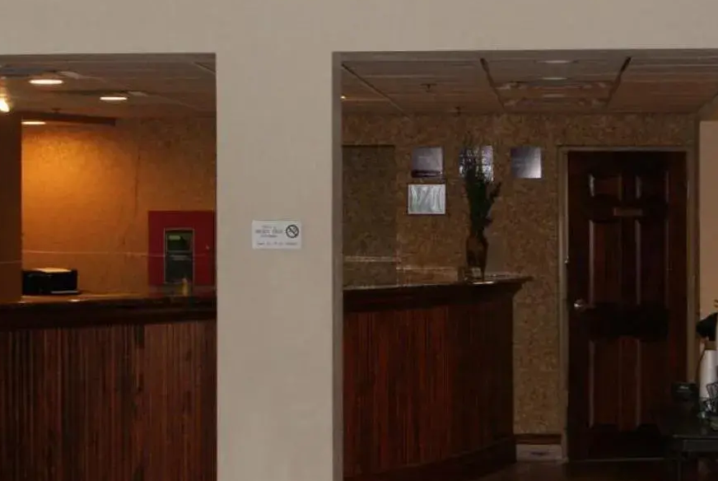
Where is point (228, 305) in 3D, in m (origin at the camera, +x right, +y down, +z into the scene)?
(-0.51, 0.25, 6.33)

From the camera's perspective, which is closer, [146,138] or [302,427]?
[302,427]

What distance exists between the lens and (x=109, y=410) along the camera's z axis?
789cm

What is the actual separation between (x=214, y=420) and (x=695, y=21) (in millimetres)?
3302

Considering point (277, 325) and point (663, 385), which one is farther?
point (663, 385)

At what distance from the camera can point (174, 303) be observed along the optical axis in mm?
8078

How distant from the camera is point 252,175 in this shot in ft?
20.7

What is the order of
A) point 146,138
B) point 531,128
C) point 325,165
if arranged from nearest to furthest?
1. point 325,165
2. point 531,128
3. point 146,138

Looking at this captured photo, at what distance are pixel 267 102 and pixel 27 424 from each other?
228 centimetres

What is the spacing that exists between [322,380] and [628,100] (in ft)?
12.3

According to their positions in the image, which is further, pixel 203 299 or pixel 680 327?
pixel 680 327

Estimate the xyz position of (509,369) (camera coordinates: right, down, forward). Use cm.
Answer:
(98, 84, 1080)

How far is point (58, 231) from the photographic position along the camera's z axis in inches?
534

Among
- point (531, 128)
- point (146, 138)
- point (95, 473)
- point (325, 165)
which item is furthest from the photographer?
point (146, 138)

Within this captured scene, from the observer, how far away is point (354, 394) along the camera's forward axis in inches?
354

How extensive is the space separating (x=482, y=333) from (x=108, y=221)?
4393 millimetres

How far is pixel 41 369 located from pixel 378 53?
2464mm

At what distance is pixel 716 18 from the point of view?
6179mm

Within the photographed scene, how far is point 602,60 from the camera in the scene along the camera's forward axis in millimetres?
6743

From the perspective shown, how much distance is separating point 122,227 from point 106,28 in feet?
23.7

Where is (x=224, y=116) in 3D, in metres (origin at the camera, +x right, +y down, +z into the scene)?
(-0.52, -0.48, 6.30)

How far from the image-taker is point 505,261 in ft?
36.7

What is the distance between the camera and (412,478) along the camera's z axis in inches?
371
